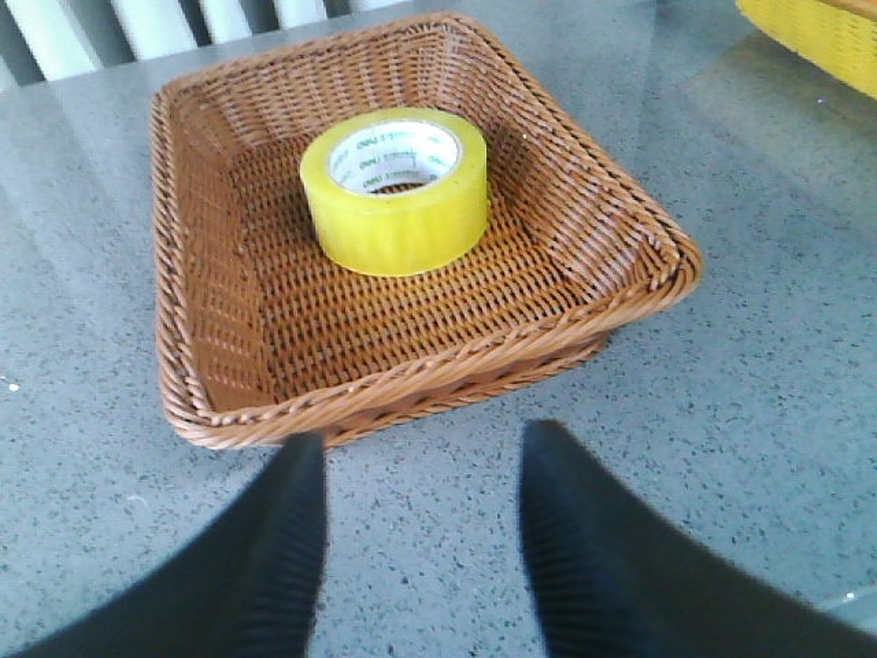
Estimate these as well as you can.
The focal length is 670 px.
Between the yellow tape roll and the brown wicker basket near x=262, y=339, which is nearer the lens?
The brown wicker basket
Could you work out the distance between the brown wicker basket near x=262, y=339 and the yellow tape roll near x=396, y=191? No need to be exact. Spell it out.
Fifteen centimetres
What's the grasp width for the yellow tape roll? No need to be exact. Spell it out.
Ten centimetres
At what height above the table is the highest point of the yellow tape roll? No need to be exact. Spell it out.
Six centimetres
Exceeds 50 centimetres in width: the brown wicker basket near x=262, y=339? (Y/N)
N
